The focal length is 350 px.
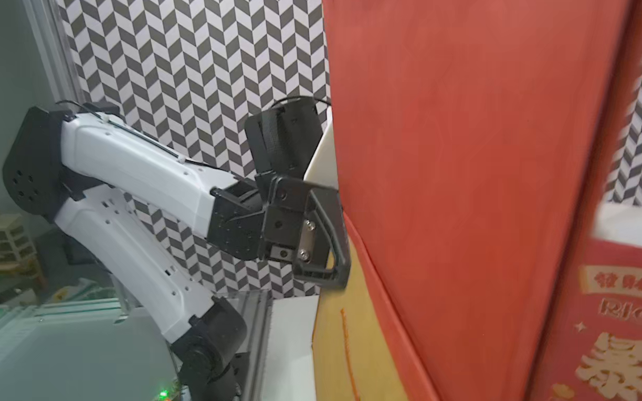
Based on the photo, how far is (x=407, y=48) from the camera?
0.098m

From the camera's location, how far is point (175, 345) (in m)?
0.413

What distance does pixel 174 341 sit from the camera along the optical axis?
413 mm

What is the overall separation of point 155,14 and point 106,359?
55.7 cm

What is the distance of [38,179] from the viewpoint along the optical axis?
0.378m

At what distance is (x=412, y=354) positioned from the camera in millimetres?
100

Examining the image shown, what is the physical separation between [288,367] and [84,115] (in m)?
0.420

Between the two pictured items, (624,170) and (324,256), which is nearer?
(324,256)

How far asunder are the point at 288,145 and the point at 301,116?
0.089ft

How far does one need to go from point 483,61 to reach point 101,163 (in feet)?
1.322

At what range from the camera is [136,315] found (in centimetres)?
70.1

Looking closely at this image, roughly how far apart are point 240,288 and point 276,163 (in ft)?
1.651

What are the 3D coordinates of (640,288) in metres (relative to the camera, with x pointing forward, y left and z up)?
(0.301, -0.280, -0.072)

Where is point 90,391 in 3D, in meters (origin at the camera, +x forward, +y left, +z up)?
(0.519, 0.356, -0.277)

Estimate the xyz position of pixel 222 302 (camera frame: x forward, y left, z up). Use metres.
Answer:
(0.452, 0.127, -0.127)

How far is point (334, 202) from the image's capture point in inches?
9.46

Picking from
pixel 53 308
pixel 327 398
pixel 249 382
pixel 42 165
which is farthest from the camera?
pixel 53 308

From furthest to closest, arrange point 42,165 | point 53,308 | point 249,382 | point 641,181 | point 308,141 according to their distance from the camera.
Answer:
point 53,308, point 641,181, point 249,382, point 42,165, point 308,141

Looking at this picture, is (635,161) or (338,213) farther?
(635,161)

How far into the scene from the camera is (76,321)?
2.269 feet

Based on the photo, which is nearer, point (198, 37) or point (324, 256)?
point (324, 256)

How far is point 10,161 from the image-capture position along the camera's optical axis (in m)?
0.381

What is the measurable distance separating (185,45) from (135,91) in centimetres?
12.1
